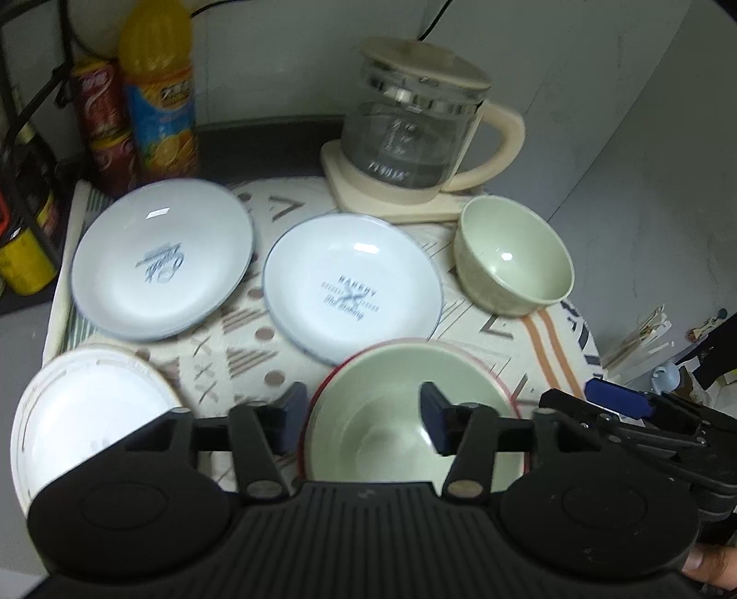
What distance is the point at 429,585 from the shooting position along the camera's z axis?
3.8 cm

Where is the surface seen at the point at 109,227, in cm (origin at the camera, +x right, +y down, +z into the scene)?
(-28.4, -8.9, 29.8)

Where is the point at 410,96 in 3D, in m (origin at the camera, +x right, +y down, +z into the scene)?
(0.045, -0.209, 0.291)

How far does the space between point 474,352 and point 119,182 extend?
477mm

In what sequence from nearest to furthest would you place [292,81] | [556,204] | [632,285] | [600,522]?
1. [600,522]
2. [292,81]
3. [632,285]
4. [556,204]

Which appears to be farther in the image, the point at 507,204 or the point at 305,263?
the point at 507,204

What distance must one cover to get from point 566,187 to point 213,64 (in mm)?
960

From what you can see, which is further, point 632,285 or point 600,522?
point 632,285

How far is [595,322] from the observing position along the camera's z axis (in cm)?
90.5

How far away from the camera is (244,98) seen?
1.272 ft

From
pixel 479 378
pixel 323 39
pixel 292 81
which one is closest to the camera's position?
pixel 479 378

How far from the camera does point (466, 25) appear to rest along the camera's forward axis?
367 millimetres

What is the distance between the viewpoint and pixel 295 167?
0.435m

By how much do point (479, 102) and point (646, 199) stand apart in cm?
72.0

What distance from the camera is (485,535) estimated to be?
46mm

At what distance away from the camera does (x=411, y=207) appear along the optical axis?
1.347 feet

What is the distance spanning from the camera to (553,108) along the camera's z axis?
56.6 centimetres

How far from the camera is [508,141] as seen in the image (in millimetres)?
347

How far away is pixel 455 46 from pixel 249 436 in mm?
566

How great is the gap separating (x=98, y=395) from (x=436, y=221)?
17.28 inches

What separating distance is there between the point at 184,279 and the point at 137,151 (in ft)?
0.586

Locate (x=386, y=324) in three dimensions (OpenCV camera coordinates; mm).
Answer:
(22, 17, 346)
